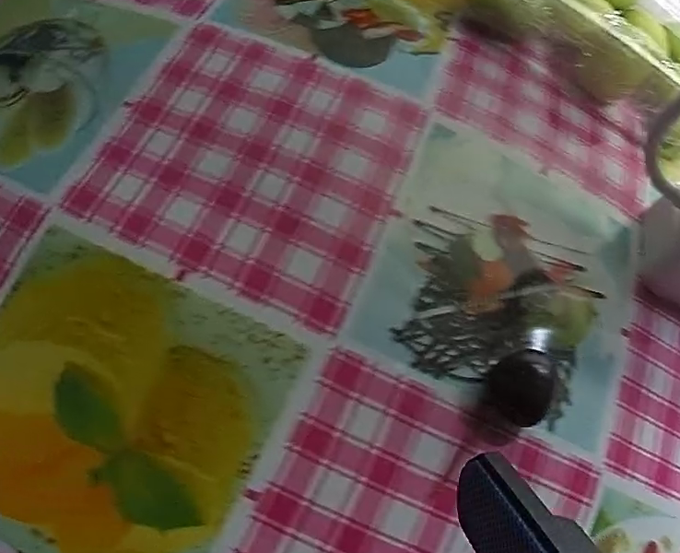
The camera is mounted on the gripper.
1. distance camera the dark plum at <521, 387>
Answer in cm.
19.1 cm
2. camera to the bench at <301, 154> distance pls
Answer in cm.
23.4 cm
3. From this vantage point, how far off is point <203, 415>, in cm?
18.3 cm
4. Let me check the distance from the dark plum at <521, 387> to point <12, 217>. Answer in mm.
204 mm
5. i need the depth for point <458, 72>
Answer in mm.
273 mm
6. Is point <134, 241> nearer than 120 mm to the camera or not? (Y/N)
N
